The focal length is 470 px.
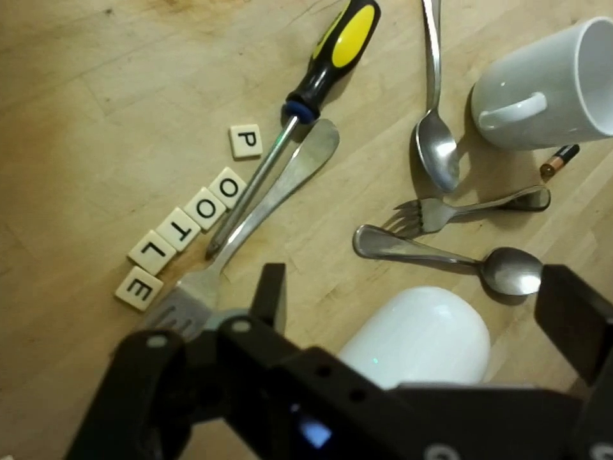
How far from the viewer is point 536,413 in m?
0.087

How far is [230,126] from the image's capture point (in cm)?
28.3

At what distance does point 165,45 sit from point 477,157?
25.8cm

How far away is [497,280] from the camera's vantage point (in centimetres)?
38.3

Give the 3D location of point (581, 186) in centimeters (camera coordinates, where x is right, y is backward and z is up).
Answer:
(27.4, -45.9, 4.4)

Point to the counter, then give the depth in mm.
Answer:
[25,211], 232 mm

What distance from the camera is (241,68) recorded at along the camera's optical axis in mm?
287

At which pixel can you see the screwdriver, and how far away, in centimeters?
(306, 102), 28.5 centimeters

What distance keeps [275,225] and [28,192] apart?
0.133 meters

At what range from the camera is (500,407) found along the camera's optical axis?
0.292 ft

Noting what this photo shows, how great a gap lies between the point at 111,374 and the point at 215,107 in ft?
0.682

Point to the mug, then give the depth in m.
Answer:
(555, 87), 0.307 m

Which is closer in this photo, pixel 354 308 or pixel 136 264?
pixel 136 264

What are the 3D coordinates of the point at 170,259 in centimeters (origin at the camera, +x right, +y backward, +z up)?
(-7.5, -26.1, -1.6)

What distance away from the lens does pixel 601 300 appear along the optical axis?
0.127m

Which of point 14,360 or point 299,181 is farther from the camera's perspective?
point 299,181

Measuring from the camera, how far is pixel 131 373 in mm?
98

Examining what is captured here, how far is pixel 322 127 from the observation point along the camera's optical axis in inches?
12.33

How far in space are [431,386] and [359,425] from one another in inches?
1.08

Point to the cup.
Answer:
[424,339]

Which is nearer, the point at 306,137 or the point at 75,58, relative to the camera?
the point at 75,58
